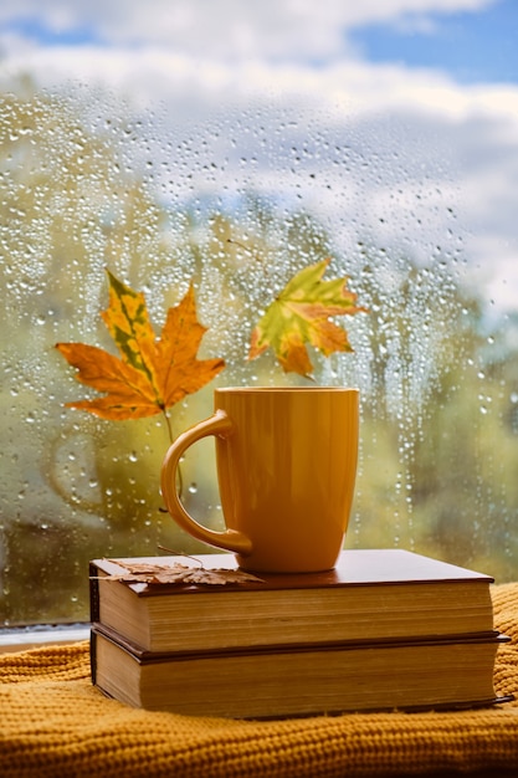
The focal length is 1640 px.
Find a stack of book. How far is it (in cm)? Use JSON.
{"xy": [292, 635], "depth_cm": 87.1}
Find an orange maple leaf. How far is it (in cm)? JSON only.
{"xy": [142, 358], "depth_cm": 103.2}
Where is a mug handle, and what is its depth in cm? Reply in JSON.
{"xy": [174, 498], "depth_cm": 92.7}
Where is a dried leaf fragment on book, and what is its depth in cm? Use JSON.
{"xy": [178, 574], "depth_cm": 88.5}
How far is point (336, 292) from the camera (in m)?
1.128
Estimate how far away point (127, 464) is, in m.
1.287
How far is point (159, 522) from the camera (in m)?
1.307
